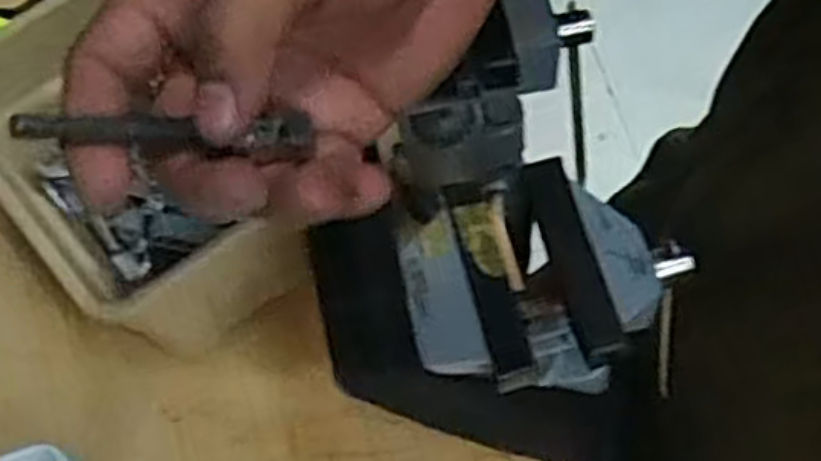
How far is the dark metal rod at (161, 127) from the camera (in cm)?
26.3
